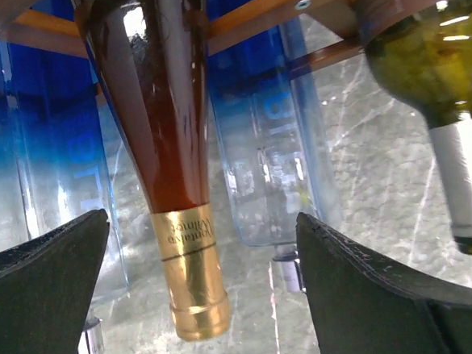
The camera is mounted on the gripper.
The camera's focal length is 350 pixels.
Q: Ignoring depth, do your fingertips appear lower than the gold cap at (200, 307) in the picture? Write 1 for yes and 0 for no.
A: 0.
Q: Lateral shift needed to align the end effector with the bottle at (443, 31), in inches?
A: Right by 4.4 in.
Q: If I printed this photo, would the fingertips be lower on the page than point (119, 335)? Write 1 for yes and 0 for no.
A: 0.
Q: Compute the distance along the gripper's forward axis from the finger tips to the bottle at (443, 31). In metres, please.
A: 0.077 m.
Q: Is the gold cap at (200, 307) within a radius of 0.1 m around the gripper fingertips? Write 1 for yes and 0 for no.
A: 1
